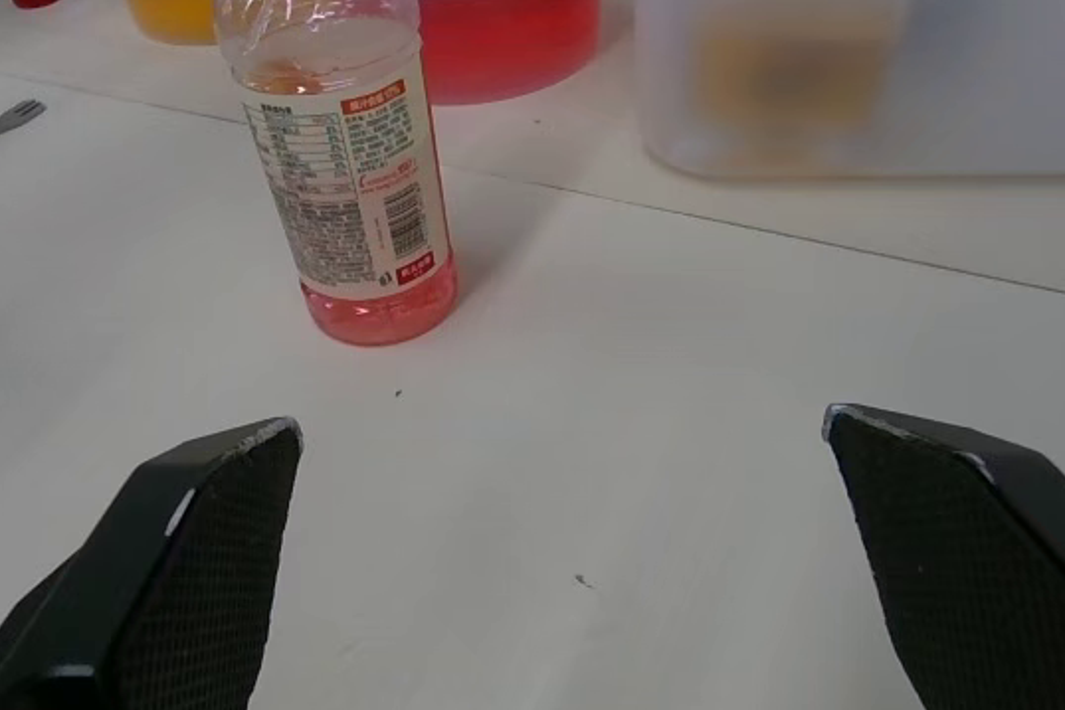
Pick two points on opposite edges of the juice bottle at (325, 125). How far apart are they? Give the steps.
Physical size ≈ 5.9 cm
Edges: (252, 136), (430, 111)
Apparent size = √((430 - 252)² + (136 - 111)²) = 180 px
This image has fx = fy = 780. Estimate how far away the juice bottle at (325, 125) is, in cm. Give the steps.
Distance from the camera = focal length · physical size / apparent size = 780 · 5.9 / 180 = 25.6 cm
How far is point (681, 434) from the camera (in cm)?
25.6
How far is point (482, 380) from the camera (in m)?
0.28
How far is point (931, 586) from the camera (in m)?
0.08
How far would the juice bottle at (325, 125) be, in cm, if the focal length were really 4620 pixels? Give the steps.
Distance from the camera = focal length · physical size / apparent size = 4620 · 5.9 / 180 = 151.4 cm
